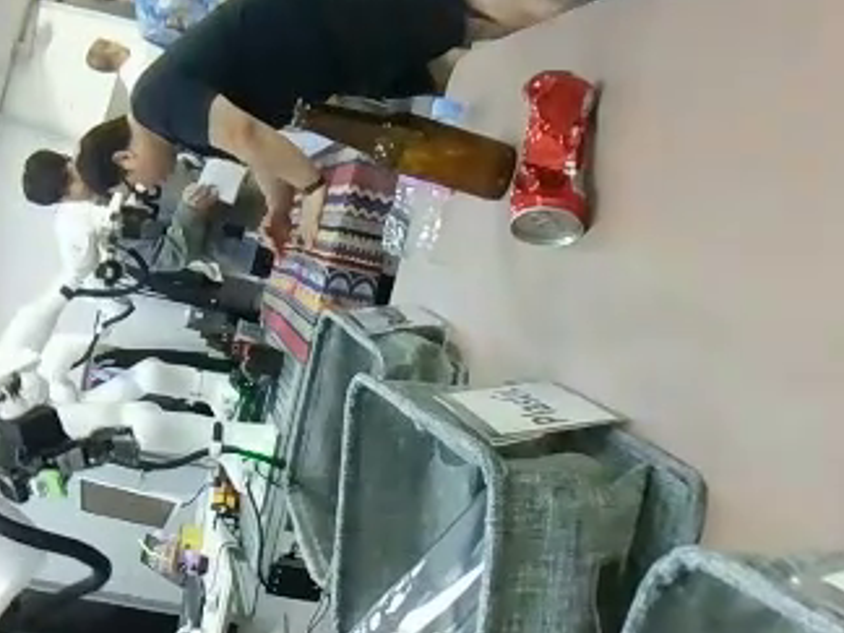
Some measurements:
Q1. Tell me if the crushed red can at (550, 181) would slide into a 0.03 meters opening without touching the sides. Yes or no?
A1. No.

